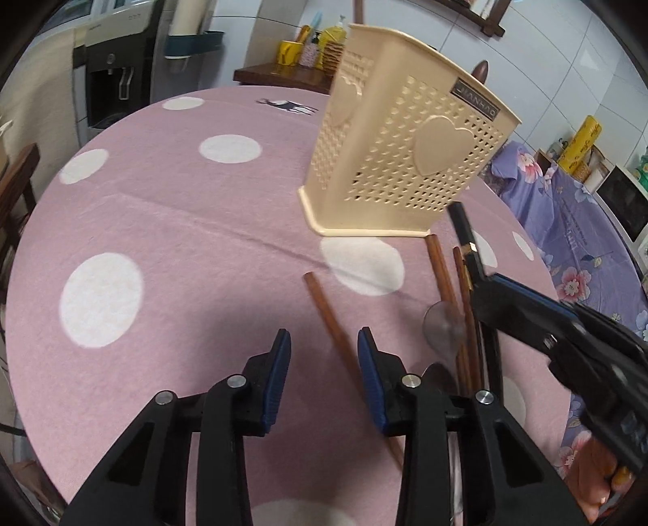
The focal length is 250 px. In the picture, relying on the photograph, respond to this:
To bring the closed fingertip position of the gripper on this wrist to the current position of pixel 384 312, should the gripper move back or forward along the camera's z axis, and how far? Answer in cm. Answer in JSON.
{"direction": "forward", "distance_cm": 3.8}

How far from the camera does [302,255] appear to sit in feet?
0.574

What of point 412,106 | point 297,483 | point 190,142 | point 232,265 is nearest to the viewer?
point 297,483

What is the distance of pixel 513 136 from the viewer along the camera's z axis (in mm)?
805

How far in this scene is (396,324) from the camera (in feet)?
0.542

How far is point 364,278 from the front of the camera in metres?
0.180

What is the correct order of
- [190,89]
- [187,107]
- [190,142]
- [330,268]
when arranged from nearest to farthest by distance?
[330,268], [190,142], [187,107], [190,89]

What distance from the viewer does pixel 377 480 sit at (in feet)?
0.326

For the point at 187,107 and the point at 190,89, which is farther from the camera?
the point at 190,89

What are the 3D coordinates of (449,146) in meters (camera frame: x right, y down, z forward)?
(0.087, -0.087, 0.141)

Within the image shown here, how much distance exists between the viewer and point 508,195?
0.585 meters

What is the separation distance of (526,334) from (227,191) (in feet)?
0.718

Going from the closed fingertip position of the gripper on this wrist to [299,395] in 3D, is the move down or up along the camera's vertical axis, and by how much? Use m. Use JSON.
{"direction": "down", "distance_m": 0.031}

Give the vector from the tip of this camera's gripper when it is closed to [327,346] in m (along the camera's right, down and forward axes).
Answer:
(0.002, 0.009, 0.011)

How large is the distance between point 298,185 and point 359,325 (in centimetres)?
14.1

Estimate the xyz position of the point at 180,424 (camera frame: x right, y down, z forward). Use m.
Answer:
(-0.045, 0.047, 0.057)

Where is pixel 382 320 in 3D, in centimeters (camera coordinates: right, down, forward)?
(3.9, 3.3, 16.4)

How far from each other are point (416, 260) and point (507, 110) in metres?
0.154

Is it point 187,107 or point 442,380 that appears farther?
point 187,107

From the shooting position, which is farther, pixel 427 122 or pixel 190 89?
pixel 190 89

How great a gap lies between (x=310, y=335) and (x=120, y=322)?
0.381ft

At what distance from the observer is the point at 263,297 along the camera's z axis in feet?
0.483

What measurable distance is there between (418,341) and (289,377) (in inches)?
3.71

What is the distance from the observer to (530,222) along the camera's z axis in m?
0.595

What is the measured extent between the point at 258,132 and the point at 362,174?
192 millimetres

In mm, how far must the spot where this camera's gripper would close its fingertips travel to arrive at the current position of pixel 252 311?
44

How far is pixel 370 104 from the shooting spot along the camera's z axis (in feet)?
0.363
